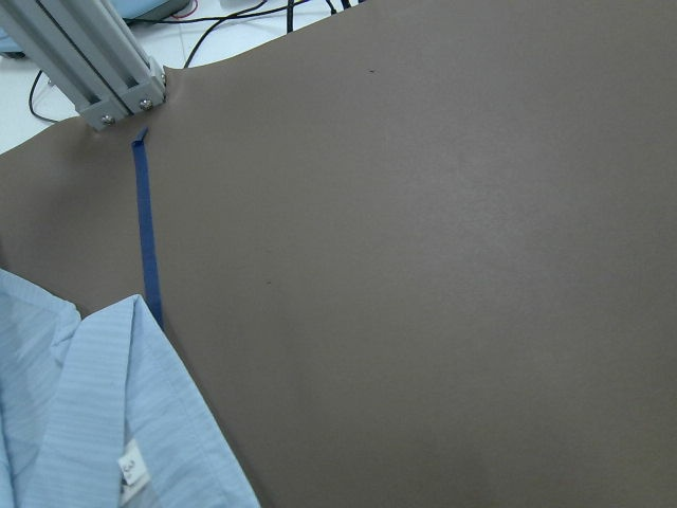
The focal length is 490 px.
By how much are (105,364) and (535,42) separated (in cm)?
34.5

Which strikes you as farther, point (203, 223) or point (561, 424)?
point (203, 223)

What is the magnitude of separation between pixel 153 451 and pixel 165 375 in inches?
1.61

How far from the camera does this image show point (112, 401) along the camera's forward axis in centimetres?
28.0

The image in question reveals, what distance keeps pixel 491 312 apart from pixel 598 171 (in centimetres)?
10.4

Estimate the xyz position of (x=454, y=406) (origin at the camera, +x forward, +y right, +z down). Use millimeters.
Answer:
(234, 55, 74)

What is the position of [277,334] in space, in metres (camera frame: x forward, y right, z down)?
(0.275, -0.035, 0.046)

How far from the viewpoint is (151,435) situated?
0.27 m

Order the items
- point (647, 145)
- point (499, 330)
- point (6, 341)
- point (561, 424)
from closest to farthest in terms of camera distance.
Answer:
point (561, 424) < point (499, 330) < point (647, 145) < point (6, 341)

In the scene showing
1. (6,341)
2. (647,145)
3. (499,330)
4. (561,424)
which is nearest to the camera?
(561,424)

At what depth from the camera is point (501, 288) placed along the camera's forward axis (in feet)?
0.84

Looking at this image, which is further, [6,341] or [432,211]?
[6,341]

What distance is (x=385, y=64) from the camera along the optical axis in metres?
0.36

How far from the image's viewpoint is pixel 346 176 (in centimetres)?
31.6

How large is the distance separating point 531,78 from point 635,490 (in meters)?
0.24

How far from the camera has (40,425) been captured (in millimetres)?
286

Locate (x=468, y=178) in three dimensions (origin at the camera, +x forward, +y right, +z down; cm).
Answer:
(29.3, 7.7, -4.4)

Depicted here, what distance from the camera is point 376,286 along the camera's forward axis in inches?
10.82

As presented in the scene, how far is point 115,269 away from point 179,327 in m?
0.07

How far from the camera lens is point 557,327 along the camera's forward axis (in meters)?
0.24

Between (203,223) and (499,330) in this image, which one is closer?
(499,330)

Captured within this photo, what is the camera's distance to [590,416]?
0.716ft

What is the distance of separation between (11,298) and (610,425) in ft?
1.21
